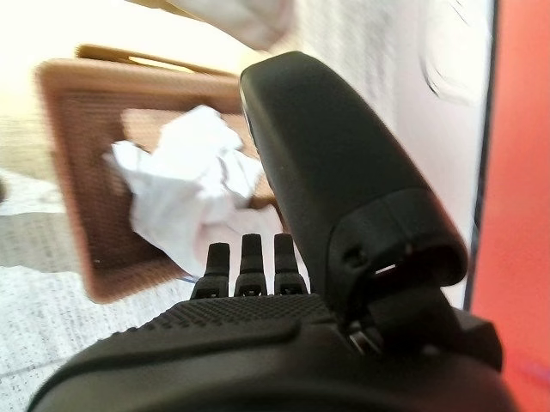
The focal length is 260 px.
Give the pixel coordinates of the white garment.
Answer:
(185, 184)

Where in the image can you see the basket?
[73, 179]

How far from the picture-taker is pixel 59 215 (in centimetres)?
55.6

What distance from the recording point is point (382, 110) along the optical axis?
3.841ft

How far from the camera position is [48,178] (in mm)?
532
